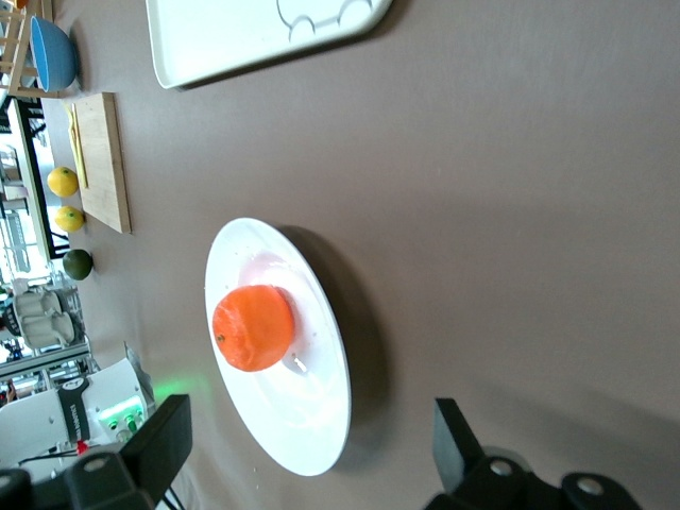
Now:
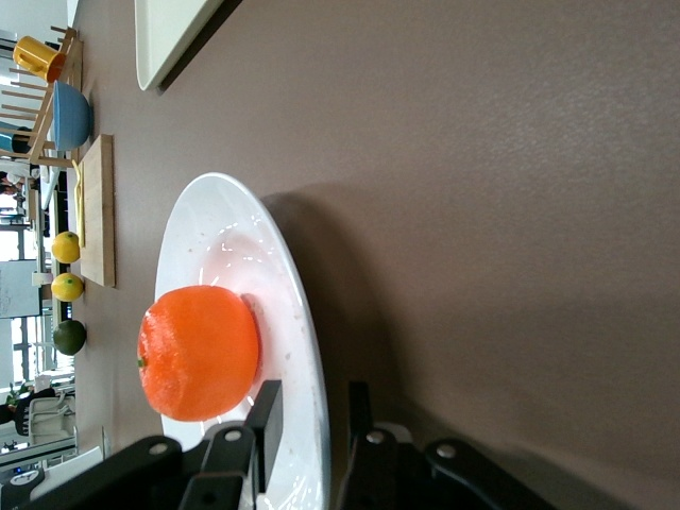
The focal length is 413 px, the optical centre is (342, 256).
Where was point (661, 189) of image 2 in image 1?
[503, 309]
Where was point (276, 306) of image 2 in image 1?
[306, 303]
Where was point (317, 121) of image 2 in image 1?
[335, 194]
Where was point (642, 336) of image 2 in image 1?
[491, 363]
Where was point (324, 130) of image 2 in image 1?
[340, 203]
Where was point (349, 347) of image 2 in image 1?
[355, 336]
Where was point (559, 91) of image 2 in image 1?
[470, 248]
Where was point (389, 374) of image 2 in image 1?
[379, 355]
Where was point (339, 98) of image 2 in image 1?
[351, 188]
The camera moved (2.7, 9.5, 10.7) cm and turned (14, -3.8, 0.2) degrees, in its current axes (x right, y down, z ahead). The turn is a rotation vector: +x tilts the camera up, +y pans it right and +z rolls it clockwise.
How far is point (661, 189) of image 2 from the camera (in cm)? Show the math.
Same point in image 1: (503, 309)
Lens distortion: small
With the camera's turn undone = (503, 309) rotated by (-14, 3.8, -0.2) degrees = (548, 420)
Shift in y = 420 - 189 = 231 px
Pixels from centre = 420 - 256 = 164 px
Depth = (focal length * move down - pixels from centre * move ahead) / shift = (413 * 9.5 - 164 * 10.7) / 231 = (3923.5 - 1754.8) / 231 = 2168.7 / 231 = 9.4 cm
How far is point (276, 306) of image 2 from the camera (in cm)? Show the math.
Same point in image 1: (306, 303)
Lens distortion: small
With the camera's turn undone = (306, 303) rotated by (-14, 3.8, -0.2) degrees = (333, 410)
Shift in y = 410 - 306 = 104 px
Pixels from centre = 410 - 256 = 154 px
Depth = (focal length * move down - pixels from centre * move ahead) / shift = (413 * 9.5 - 154 * 10.7) / 104 = (3923.5 - 1647.8) / 104 = 2275.7 / 104 = 21.9 cm
